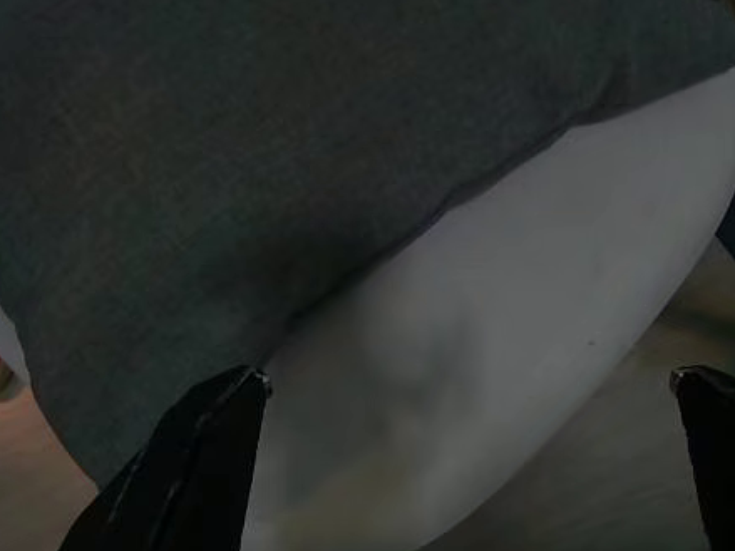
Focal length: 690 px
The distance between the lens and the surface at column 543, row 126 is 34.2 centimeters.
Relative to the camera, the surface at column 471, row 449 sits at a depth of 36.4 centimeters.
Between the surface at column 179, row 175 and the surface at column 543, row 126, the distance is 17.8 centimeters.
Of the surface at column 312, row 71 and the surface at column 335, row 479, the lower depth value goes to the surface at column 312, row 71.
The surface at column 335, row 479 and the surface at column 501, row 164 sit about 18.8 centimeters from each other.
